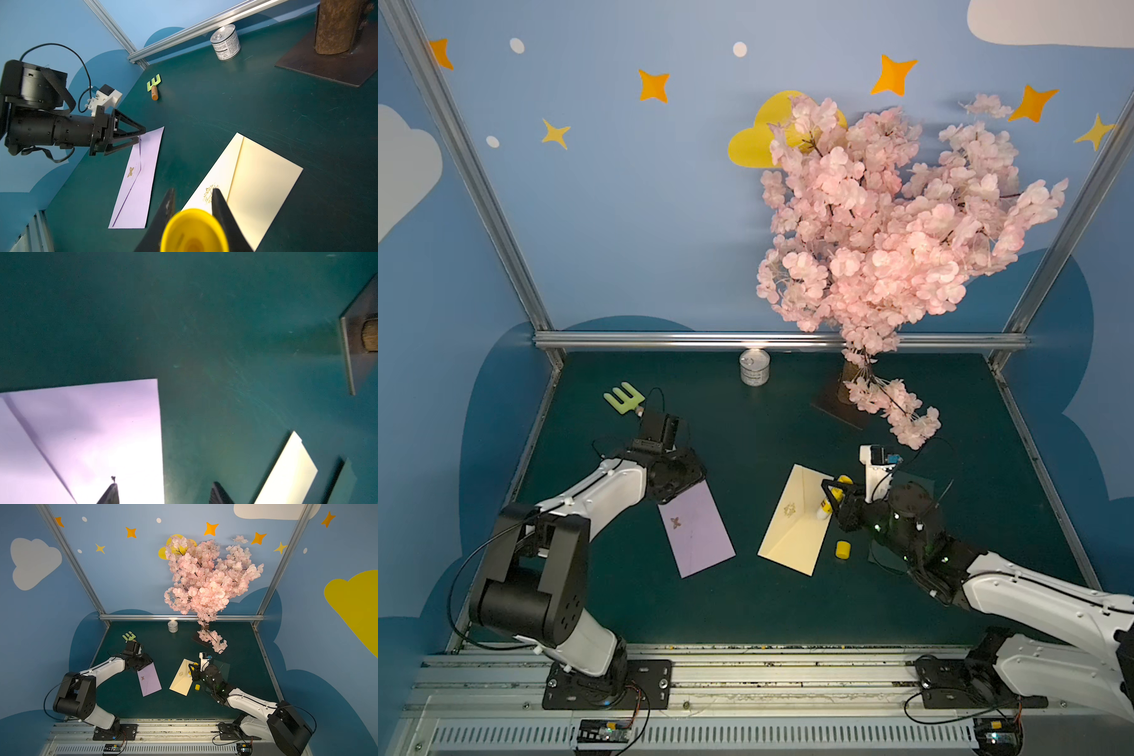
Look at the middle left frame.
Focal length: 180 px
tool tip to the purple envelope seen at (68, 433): 0.070 m
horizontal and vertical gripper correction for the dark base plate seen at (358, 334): right: 0.317 m, then up: 0.024 m
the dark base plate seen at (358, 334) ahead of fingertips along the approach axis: 0.230 m
